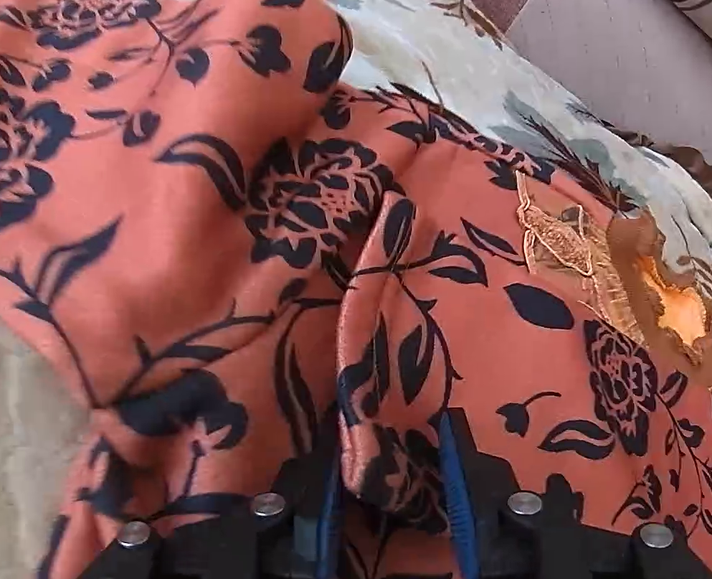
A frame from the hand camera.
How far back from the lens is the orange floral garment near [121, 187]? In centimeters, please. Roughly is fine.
11 cm.
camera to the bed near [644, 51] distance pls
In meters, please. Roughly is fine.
0.34 m.
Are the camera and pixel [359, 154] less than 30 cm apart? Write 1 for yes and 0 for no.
1
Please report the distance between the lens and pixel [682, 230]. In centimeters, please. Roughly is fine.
33 cm.
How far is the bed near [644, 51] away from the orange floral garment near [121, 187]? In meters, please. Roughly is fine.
0.49 m.
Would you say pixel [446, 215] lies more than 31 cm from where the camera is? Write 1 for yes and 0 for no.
0
